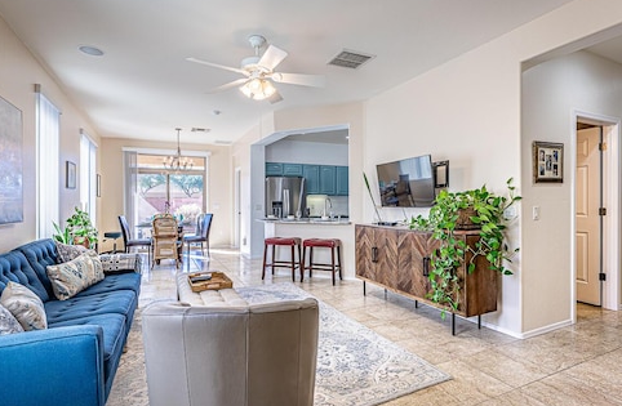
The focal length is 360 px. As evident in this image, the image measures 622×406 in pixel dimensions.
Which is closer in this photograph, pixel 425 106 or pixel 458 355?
pixel 458 355

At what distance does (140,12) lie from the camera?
2941 mm

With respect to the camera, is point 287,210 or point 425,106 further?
point 287,210

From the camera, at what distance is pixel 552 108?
344cm

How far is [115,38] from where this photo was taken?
3418mm

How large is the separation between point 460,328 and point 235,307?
290 centimetres

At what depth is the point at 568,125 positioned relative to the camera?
3.55 meters

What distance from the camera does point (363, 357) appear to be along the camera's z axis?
2.81 meters

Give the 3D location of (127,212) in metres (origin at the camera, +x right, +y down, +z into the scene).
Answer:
(-4.54, 0.23, 8.86)

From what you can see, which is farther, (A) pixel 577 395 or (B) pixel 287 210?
(B) pixel 287 210

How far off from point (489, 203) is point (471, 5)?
5.57 ft

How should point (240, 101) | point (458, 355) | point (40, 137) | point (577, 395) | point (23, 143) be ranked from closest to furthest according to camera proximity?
1. point (577, 395)
2. point (458, 355)
3. point (23, 143)
4. point (40, 137)
5. point (240, 101)

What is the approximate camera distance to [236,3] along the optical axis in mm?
2791

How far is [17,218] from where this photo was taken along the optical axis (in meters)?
3.15

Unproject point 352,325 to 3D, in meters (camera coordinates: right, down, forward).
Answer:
(0.42, 1.23, 3.54)

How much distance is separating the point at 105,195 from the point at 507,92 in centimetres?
870

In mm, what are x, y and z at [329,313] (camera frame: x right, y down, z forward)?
(211, 1230, 3919)

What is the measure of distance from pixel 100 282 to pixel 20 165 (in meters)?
1.26

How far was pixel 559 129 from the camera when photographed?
3.48m

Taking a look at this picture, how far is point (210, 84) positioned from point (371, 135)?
93.8 inches

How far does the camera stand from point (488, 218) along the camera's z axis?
3179 mm

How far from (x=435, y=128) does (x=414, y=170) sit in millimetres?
546

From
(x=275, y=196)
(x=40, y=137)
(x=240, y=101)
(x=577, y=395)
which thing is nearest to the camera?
(x=577, y=395)
